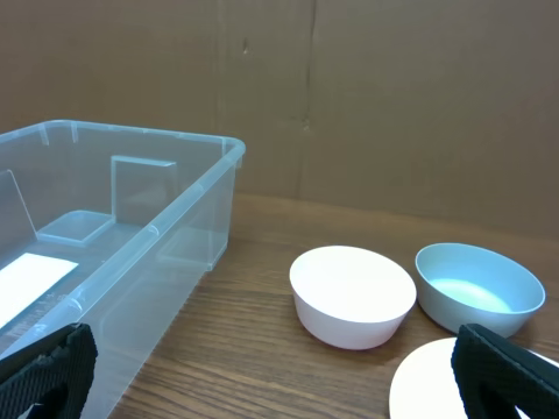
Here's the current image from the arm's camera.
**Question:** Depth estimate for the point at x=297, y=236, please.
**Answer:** I'd say 0.529 m.

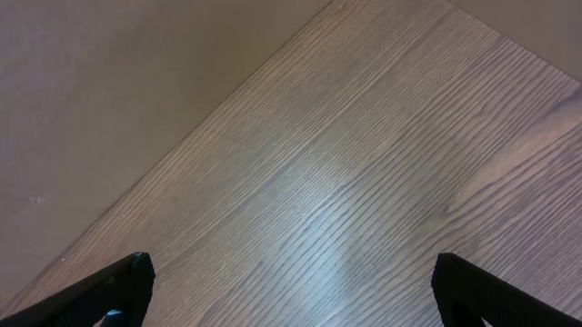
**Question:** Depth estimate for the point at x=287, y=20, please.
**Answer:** I'd say 0.485 m.

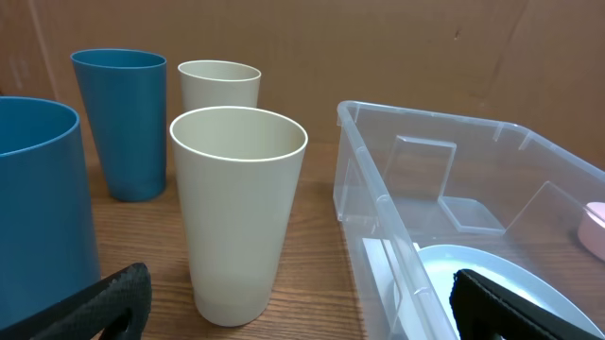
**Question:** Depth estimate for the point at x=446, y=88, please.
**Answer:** I'd say 0.577 m.

